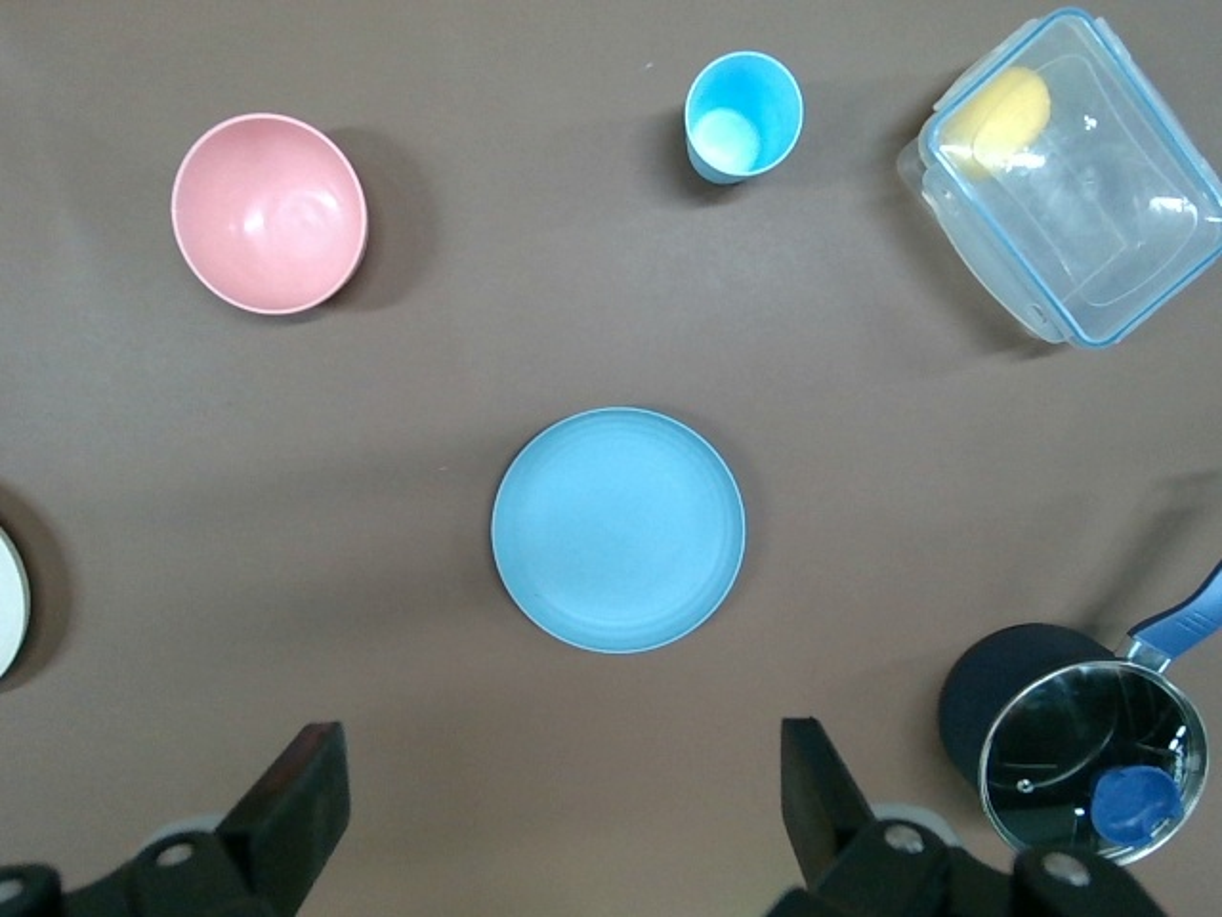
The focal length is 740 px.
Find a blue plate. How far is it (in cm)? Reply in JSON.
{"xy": [617, 516], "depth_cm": 59.7}
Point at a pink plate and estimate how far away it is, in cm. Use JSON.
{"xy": [270, 211], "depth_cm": 54.5}
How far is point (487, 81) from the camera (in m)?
0.544
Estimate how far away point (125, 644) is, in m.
0.617
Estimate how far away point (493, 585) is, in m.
0.610
